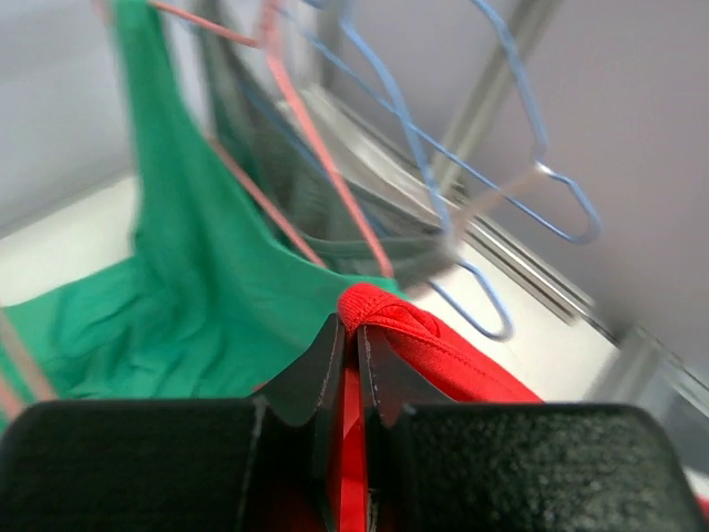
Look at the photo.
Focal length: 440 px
Compare the depth of the surface at x=506, y=62 and the red strap @ x=388, y=318; which is closer to the camera?
Answer:
The red strap @ x=388, y=318
Of the two, the surface at x=566, y=195 and the surface at x=284, y=378, which is closest to the camera?
Answer:
The surface at x=284, y=378
Which is more close to camera, the surface at x=309, y=403 or the surface at x=537, y=392?
Answer:
The surface at x=309, y=403
